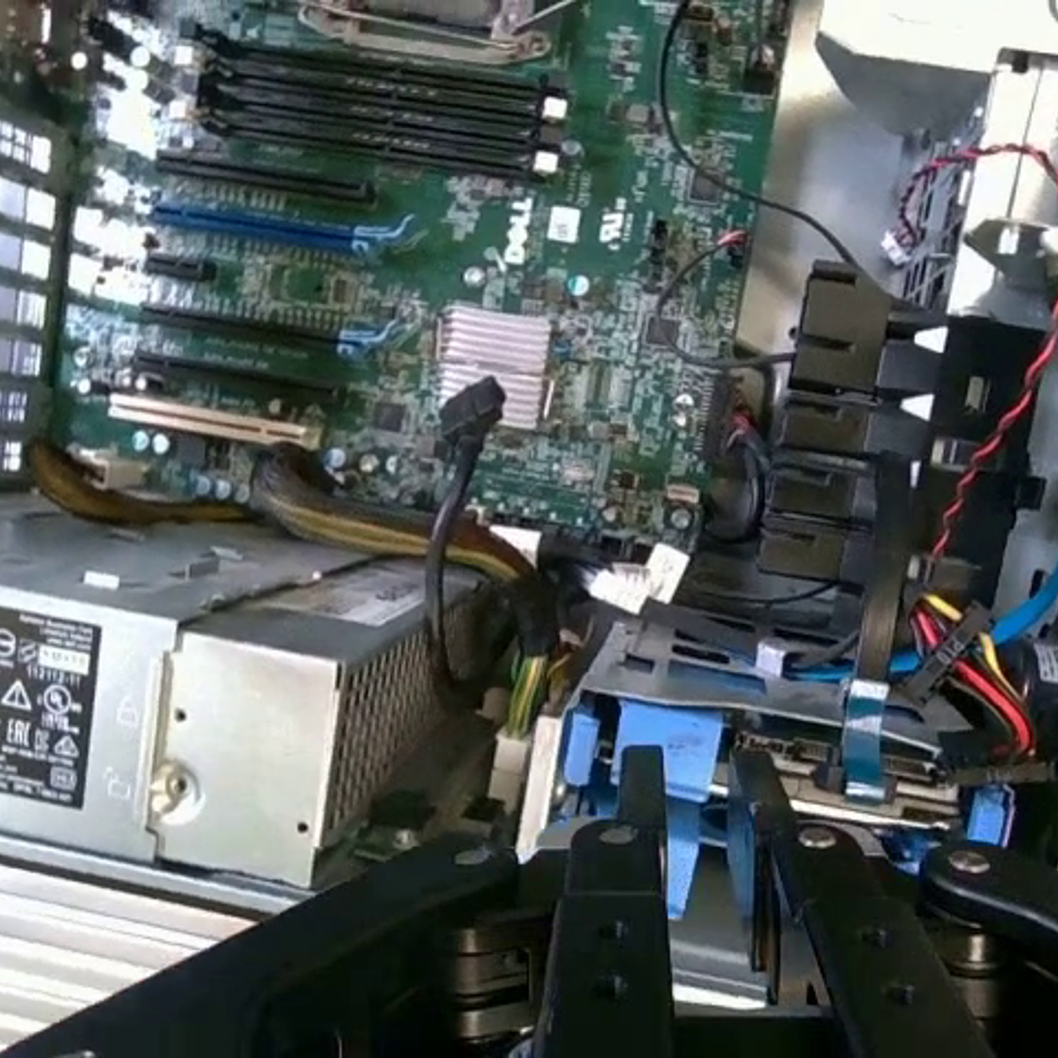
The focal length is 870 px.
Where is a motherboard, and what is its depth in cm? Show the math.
Location: (336, 230)
Opposite edges: (75, 221), (742, 279)
Apparent span = sqrt((742 - 75)^2 + (279 - 221)^2) = 670 px
True span: about 28.5 cm
Distance = focal length * true span / apparent span = 870 * 28.5 / 670 = 37.0 cm
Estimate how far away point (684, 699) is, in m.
0.227
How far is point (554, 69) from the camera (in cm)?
34.4
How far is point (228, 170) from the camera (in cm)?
35.7
